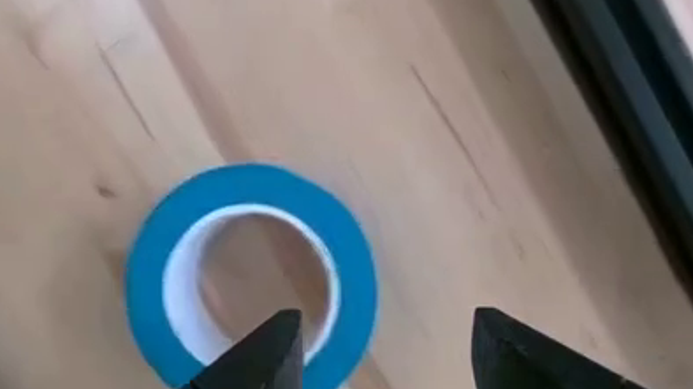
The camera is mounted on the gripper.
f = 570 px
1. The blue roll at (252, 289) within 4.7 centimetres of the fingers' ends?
No.
